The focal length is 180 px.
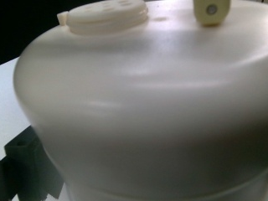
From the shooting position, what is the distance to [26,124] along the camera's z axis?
8.00 inches

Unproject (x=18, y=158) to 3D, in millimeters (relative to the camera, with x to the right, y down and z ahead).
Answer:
(-38, 19, 61)

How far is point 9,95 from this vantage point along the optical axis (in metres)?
0.261

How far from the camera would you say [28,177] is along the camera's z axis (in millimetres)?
62

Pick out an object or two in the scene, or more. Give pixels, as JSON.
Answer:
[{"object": "cream plastic container", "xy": [166, 104]}]

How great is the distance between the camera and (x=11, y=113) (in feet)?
0.734

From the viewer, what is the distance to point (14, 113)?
22.3 centimetres

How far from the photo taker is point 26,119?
8.28 inches

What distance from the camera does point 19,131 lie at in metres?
0.194

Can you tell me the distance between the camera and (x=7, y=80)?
30.2 cm
